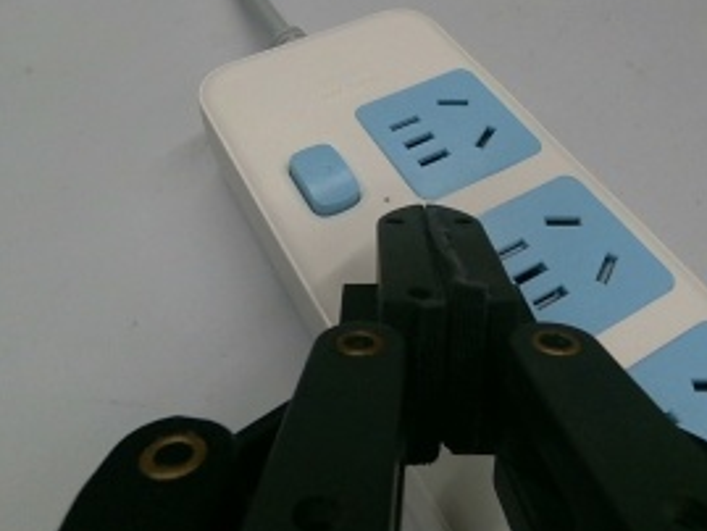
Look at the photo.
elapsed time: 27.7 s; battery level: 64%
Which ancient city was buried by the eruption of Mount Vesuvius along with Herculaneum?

Pompeii

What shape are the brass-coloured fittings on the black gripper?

Round, like rings.

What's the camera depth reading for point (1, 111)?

Around 18.5 cm

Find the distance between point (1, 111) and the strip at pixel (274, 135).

Around 10.6 cm

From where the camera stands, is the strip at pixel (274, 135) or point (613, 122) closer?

The strip at pixel (274, 135)

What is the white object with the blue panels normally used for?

It is used to plug in several electrical devices at once.

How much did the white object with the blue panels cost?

I can't tell its price from the photo.

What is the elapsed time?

27.7 s

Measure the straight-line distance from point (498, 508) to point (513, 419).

Around 2.1 cm

